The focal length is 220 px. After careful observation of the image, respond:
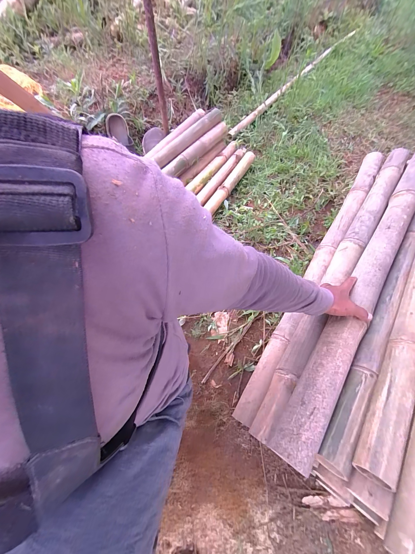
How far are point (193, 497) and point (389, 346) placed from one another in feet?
1.83

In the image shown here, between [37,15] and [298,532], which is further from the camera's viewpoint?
[37,15]

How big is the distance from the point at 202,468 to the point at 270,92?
79.37 inches

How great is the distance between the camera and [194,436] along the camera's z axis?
1.852 ft

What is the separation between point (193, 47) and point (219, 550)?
1.96 metres

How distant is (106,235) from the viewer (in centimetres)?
10.8

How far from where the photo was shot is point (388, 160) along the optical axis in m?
0.92

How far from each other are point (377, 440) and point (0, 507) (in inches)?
18.92

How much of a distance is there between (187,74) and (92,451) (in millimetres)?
1641

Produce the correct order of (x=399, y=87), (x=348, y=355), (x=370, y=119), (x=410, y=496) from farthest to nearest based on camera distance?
1. (x=399, y=87)
2. (x=370, y=119)
3. (x=348, y=355)
4. (x=410, y=496)

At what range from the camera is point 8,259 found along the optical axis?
0.10 m

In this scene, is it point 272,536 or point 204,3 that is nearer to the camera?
point 272,536

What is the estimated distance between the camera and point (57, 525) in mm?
223

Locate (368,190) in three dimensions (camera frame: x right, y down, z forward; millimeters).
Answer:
(646, -346, 877)

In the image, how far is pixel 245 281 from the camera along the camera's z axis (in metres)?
0.26

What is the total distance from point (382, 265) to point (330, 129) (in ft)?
3.81

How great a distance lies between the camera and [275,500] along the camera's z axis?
1.666 ft

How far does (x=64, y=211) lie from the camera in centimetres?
9.3

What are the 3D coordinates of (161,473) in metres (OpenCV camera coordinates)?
(-0.063, 0.268, 0.299)

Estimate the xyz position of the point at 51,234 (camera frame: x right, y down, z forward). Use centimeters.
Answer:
(-7.0, -1.9, 9.8)

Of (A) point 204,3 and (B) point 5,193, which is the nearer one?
(B) point 5,193

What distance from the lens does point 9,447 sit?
0.14 meters

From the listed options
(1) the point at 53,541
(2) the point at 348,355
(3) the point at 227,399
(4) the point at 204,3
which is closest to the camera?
(1) the point at 53,541
